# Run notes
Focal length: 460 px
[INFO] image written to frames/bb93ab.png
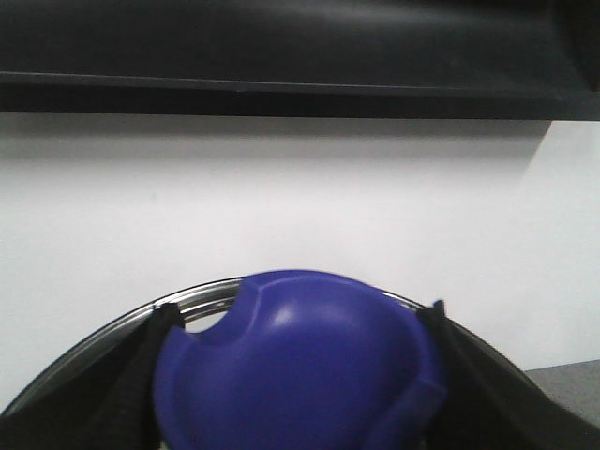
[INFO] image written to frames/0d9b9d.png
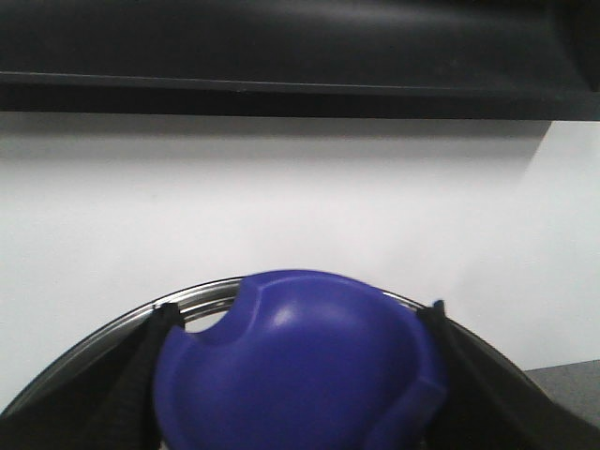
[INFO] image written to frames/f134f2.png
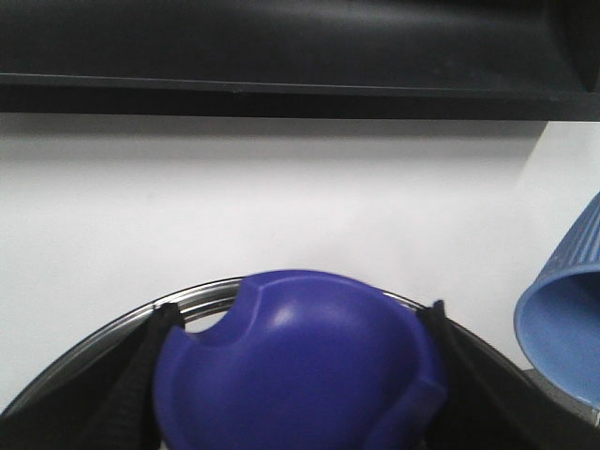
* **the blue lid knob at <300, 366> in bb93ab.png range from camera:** 104 mm
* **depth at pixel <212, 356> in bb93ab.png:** 97 mm
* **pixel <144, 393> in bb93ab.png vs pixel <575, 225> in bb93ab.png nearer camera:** Pixel <144, 393> in bb93ab.png
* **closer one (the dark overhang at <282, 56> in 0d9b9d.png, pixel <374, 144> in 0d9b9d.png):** The dark overhang at <282, 56> in 0d9b9d.png
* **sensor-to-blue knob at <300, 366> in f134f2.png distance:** 109 mm
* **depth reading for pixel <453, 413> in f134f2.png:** 93 mm
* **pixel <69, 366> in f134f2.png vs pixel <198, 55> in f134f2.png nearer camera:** Pixel <69, 366> in f134f2.png
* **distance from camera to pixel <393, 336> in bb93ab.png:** 108 mm
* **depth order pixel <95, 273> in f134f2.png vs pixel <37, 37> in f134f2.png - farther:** Pixel <95, 273> in f134f2.png
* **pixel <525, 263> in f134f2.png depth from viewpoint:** 485 mm
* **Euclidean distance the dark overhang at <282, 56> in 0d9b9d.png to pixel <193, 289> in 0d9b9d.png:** 185 mm
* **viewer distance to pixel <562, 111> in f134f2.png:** 377 mm
